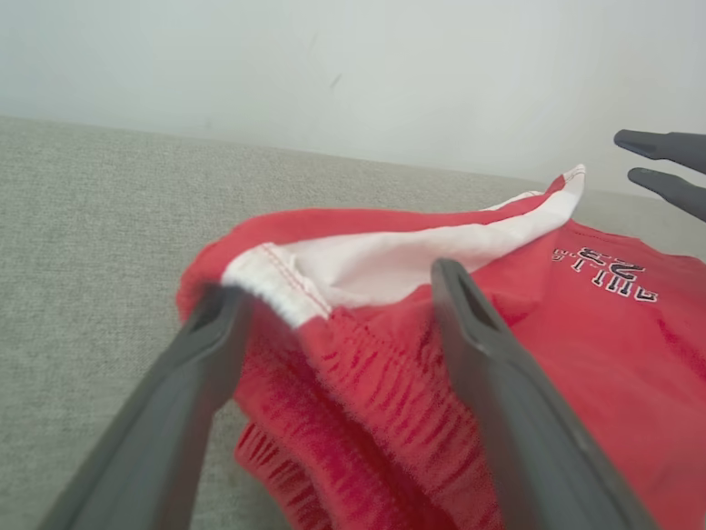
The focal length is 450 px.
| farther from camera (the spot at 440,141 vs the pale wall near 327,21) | spot at 440,141 |
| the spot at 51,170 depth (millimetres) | 204 |
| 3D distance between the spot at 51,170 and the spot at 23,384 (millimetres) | 124 |
